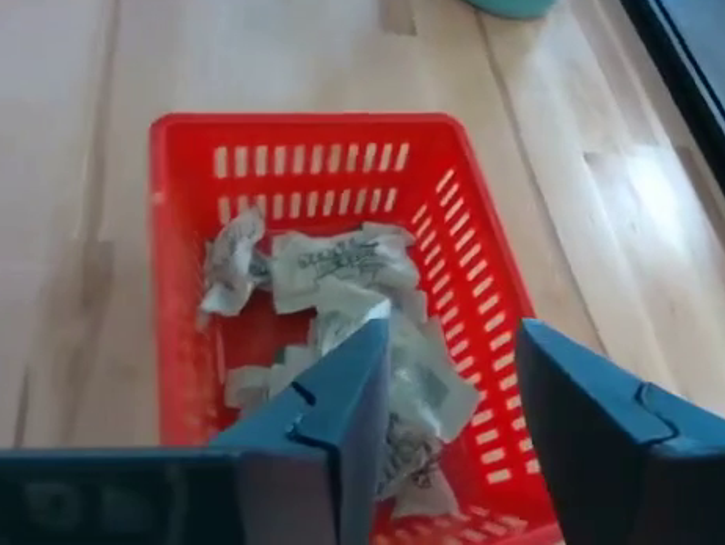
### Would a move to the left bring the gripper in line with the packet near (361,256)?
yes

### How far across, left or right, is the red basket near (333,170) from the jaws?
left: 4.4cm

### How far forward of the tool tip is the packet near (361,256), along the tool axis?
8.4cm

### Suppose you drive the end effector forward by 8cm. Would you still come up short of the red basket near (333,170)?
yes

